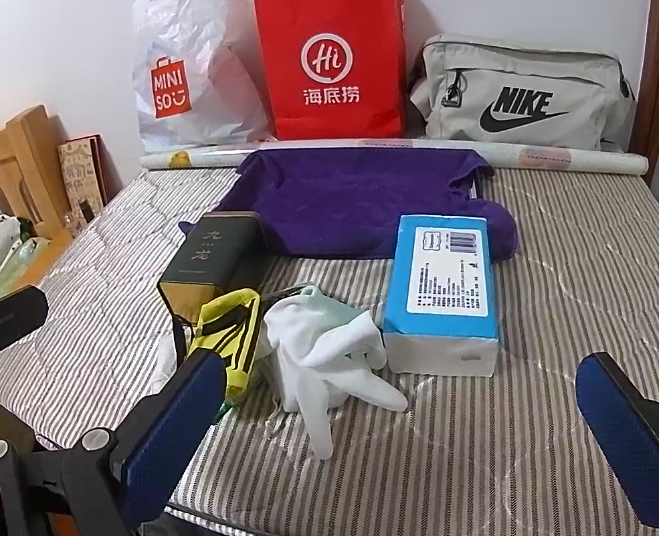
I'd like the distance from the camera to the spot at pixel [625, 82]. A rough figure will do.

55 centimetres

Camera-to-spot at pixel [455, 529] range? A rough figure will do.

24 centimetres

Measure the straight-line distance from the spot at pixel [552, 280] to the spot at pixel [455, 529]. A rough figure will do.

28 centimetres

Compute the depth of the spot at pixel [610, 305] in camera coordinates. A rough figure will do.

35 centimetres

How far is the spot at pixel [207, 308] from where the picture was taken? A rough figure will do.

36 centimetres

distance from camera to the spot at pixel [134, 43]? A rough figure will do.

62 centimetres

How far does the camera sit from the spot at pixel [361, 324]? A rough figure will do.

29 centimetres

What distance separates the spot at pixel [552, 280] from the camera? A rough figure will do.

39 centimetres

